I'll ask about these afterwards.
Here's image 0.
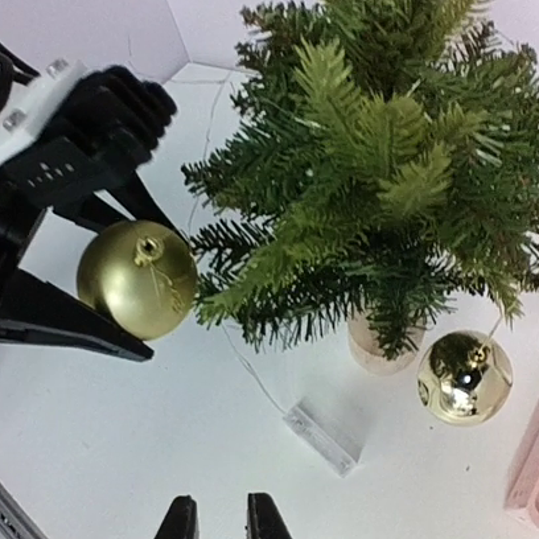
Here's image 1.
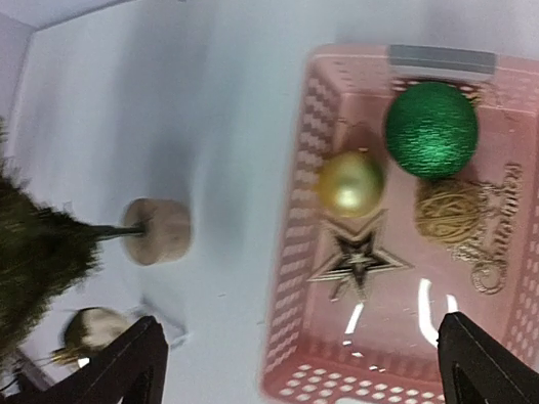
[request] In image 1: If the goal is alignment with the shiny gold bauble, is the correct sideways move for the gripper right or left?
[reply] Right
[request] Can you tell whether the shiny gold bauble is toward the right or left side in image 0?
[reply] Left
